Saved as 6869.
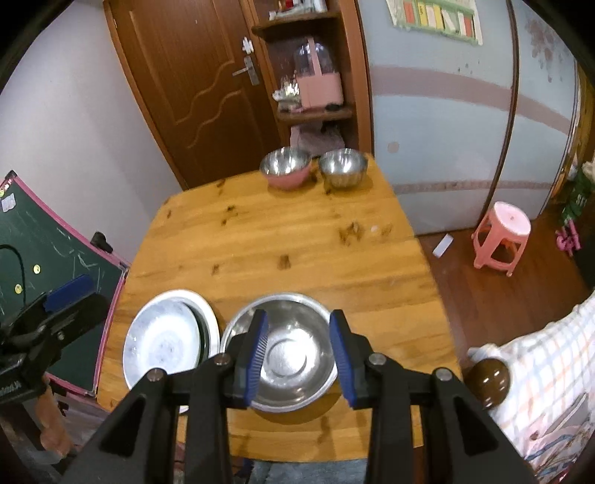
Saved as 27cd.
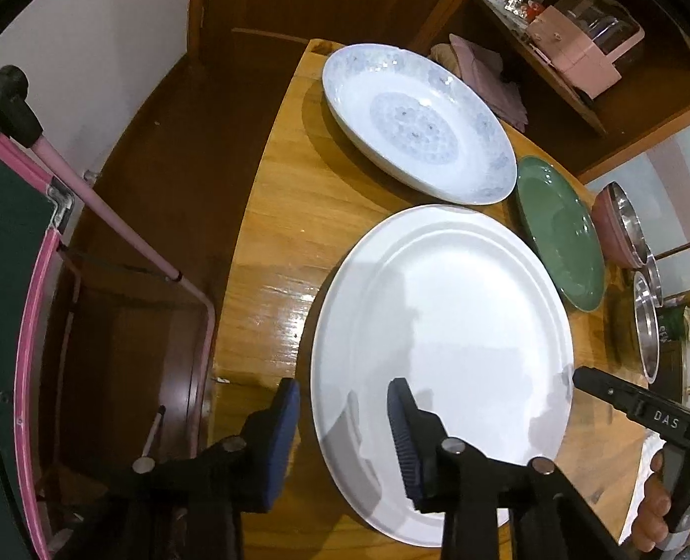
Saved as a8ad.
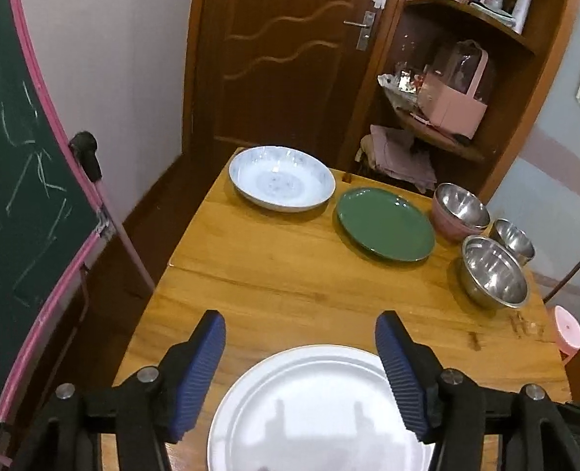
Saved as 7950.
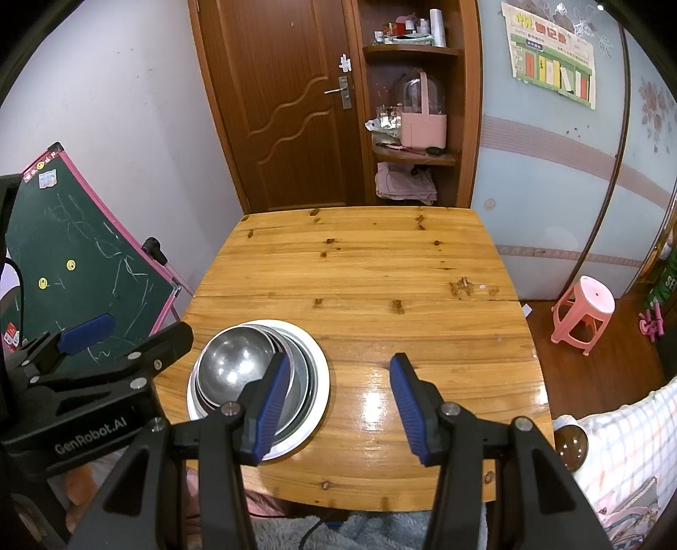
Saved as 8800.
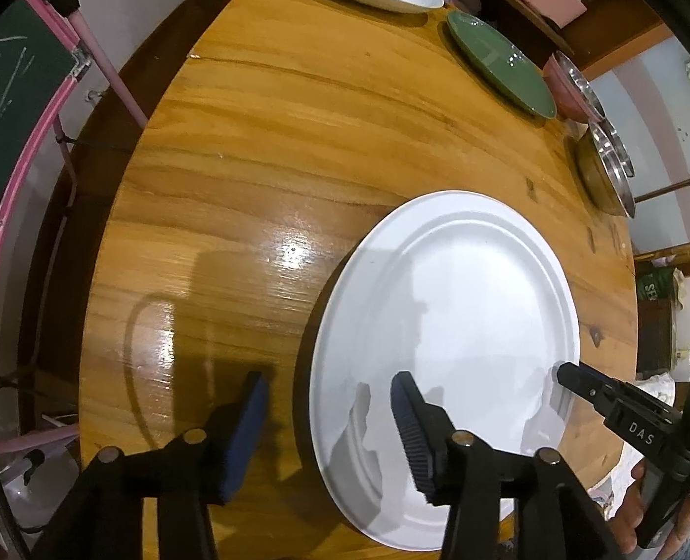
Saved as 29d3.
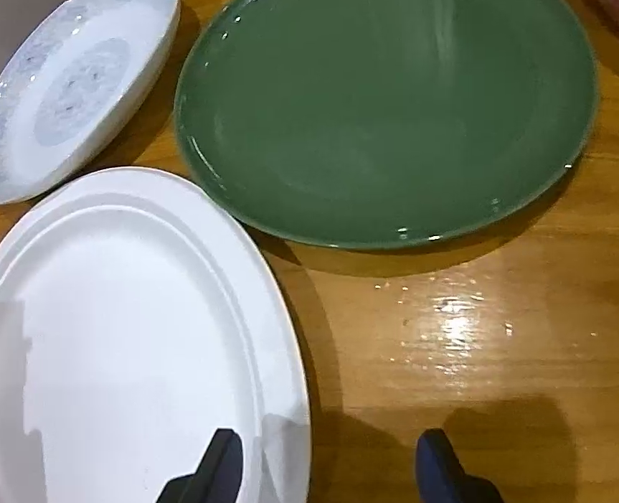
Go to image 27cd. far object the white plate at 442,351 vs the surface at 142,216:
the surface at 142,216
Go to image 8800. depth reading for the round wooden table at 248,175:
5.7 inches
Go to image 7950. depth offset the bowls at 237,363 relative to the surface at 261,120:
-36.4 inches
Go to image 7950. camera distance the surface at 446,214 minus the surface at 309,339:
8.9 inches
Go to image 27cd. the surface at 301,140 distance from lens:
7.7 inches
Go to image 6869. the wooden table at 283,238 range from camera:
16.9 inches
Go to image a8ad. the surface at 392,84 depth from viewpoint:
41.8 inches
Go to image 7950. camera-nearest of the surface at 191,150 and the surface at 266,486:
the surface at 266,486
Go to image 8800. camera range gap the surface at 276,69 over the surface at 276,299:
0.9 inches
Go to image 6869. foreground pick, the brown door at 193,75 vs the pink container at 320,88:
the pink container
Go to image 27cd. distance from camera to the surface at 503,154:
9.2 inches
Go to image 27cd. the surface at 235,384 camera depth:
5.5 inches
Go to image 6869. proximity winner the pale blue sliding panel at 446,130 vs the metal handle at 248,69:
the pale blue sliding panel
